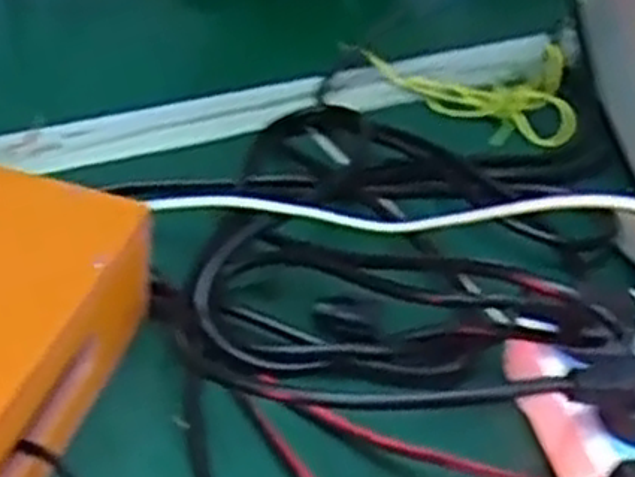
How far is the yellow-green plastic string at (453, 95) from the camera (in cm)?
56.8
